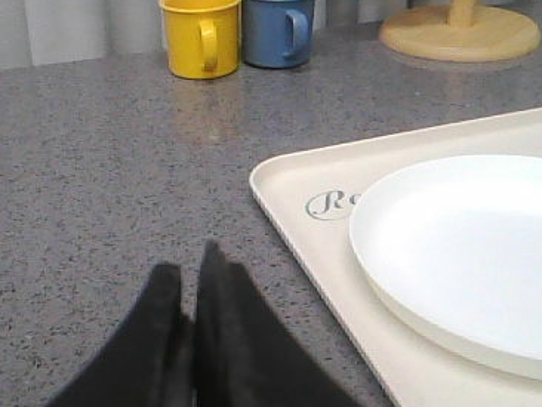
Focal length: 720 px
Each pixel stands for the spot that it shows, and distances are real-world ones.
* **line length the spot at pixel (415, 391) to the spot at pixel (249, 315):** 24.6 centimetres.
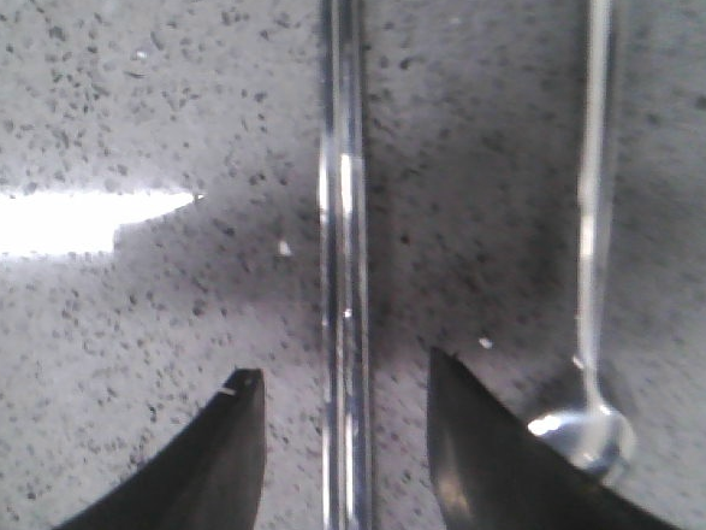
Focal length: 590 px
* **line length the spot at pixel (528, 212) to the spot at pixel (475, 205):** 1.4 centimetres.
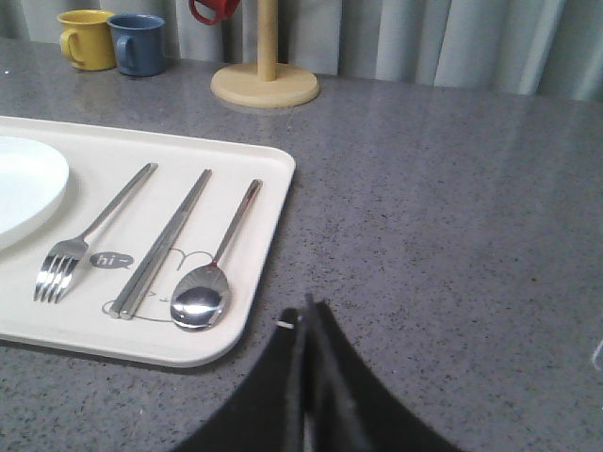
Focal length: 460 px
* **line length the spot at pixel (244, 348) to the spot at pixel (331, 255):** 10.9 centimetres.
